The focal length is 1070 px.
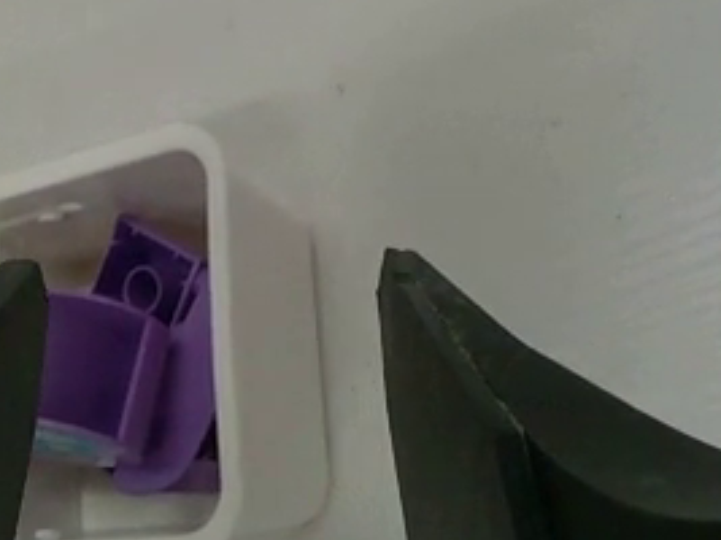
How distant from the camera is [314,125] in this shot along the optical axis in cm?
30.4

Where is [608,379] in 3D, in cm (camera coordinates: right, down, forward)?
(5.6, 2.4, 25.6)

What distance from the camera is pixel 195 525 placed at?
0.291 metres

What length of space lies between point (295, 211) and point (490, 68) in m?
0.067

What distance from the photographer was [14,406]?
0.129 metres

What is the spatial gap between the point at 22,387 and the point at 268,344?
4.63 inches

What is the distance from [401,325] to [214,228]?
0.373ft

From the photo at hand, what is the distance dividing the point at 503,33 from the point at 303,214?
0.241 ft

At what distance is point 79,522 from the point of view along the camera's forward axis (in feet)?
1.009

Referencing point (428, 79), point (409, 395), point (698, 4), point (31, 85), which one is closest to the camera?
point (409, 395)

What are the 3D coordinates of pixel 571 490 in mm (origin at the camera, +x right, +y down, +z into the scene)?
(13, 14, 72)

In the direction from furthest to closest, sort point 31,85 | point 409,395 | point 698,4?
point 31,85
point 698,4
point 409,395

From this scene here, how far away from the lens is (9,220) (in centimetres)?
28.3

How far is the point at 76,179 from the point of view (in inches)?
10.25

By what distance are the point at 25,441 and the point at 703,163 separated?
17.7 centimetres

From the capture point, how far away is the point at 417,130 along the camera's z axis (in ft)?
0.948

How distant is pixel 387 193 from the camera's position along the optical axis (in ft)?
0.950

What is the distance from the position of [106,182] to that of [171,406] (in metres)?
0.057

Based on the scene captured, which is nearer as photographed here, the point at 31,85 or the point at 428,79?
the point at 428,79

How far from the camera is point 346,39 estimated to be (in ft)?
0.999

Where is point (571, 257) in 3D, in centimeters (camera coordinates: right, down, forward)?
(5.0, -0.4, 26.4)

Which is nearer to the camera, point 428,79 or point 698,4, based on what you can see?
point 698,4
